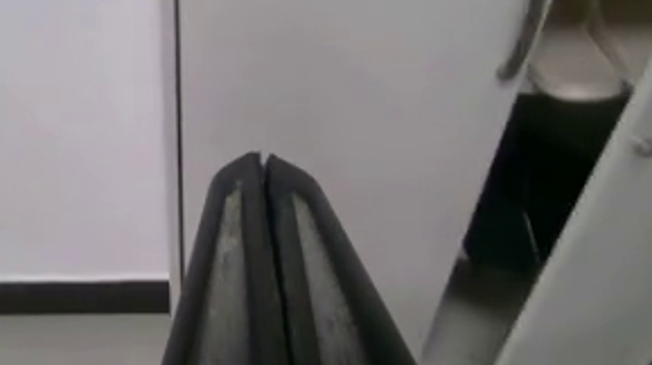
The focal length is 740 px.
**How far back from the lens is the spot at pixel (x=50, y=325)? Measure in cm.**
Around 101.1 cm.

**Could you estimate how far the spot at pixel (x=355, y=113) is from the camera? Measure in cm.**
Around 52.0 cm.

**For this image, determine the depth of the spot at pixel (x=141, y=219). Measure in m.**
Around 0.936 m.

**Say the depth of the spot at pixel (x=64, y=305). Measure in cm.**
Around 101.5 cm.

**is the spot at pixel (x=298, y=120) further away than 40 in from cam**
Nope.

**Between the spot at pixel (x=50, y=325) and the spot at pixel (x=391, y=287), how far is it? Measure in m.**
Around 0.578 m.

